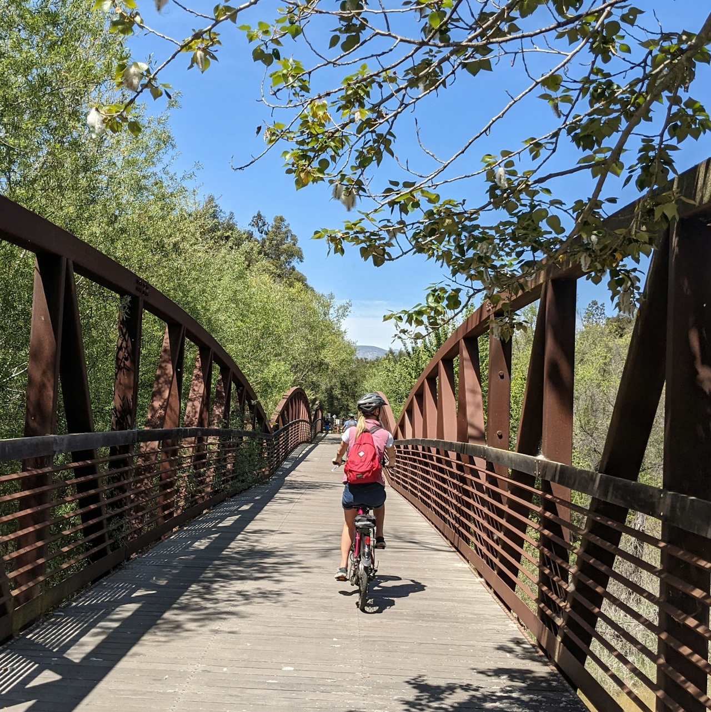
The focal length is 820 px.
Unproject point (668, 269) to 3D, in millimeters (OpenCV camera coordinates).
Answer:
(1290, -355, 3377)

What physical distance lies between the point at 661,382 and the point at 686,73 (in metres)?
1.31

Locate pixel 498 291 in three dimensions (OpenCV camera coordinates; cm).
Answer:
(71, -32, 405)

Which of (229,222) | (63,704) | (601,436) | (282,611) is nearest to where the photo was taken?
(63,704)

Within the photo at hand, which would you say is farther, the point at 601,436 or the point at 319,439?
the point at 319,439

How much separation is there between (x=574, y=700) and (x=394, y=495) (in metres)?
12.7

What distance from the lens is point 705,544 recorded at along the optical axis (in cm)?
298

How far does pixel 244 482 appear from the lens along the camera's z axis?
13.4 m

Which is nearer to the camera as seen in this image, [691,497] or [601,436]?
[691,497]

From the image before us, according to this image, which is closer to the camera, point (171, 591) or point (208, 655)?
point (208, 655)

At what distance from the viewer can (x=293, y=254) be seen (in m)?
73.6

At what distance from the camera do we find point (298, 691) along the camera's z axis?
379cm

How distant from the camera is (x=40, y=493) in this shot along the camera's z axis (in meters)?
4.72

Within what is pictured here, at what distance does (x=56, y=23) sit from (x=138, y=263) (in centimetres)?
431

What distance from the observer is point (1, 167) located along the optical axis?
11055mm

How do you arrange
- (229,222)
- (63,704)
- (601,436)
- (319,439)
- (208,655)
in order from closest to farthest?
(63,704) → (208,655) → (601,436) → (319,439) → (229,222)

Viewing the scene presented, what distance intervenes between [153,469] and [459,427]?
335 centimetres

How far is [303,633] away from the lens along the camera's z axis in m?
4.81

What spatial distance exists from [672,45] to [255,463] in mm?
11756

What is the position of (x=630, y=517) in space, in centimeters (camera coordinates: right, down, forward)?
(925, 543, 2755)

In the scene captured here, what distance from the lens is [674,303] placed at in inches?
124

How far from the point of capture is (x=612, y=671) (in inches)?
137

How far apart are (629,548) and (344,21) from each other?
2344cm
